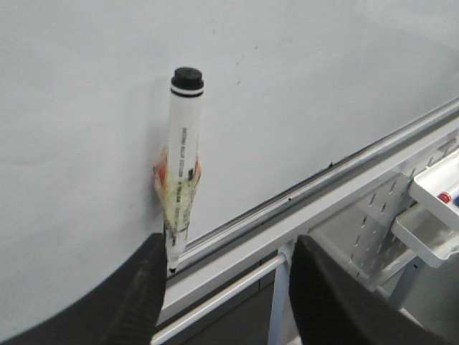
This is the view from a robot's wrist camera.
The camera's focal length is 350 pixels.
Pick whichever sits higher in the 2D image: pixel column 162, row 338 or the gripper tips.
The gripper tips are higher in the 2D image.
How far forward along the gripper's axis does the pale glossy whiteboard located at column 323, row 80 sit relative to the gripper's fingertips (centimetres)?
That'd be 15.2 cm.
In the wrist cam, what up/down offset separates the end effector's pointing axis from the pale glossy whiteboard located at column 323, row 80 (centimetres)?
3.6 cm up in the wrist view.
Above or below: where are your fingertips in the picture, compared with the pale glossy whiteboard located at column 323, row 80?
The fingertips appear below the pale glossy whiteboard located at column 323, row 80 in the picture.
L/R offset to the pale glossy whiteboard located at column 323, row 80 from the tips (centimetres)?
It comes to 6.7 cm to the right.
